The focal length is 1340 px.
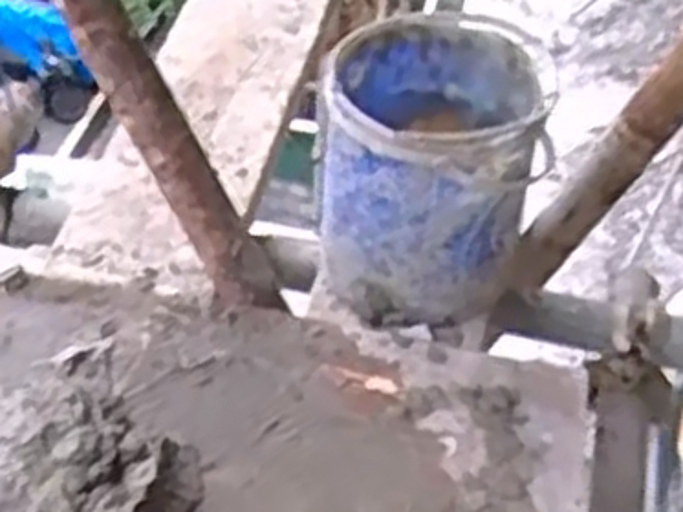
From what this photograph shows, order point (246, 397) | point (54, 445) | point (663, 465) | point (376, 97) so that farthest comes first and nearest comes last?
point (663, 465) → point (376, 97) → point (246, 397) → point (54, 445)

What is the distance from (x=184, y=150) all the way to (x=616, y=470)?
468mm

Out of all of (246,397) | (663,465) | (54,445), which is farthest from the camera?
(663,465)

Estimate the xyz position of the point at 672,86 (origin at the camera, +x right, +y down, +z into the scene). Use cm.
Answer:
(26.5, -13.7, 111.3)

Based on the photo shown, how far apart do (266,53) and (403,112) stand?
288 millimetres

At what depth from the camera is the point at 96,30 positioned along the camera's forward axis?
3.229 ft

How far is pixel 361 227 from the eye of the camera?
1.075 metres

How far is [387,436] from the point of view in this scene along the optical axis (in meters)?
1.029

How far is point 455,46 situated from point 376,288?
0.696 ft

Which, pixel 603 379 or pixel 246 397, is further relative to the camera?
pixel 603 379

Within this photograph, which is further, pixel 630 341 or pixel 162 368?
pixel 630 341

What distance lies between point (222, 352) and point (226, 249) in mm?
83

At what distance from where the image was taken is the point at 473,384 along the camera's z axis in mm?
1067

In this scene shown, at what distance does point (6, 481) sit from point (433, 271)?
14.95 inches

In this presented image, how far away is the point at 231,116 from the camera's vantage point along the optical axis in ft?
4.314

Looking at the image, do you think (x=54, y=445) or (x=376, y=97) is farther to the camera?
(x=376, y=97)

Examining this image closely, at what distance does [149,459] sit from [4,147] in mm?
457

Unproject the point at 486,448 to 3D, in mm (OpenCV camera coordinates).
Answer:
(107, 144, 1021)

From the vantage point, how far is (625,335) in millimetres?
1199

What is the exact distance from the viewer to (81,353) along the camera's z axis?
1.049m

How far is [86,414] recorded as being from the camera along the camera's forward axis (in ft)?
3.120

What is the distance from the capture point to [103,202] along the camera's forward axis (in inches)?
47.83

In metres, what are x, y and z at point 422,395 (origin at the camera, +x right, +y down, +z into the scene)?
(0.062, 0.109, 1.057)
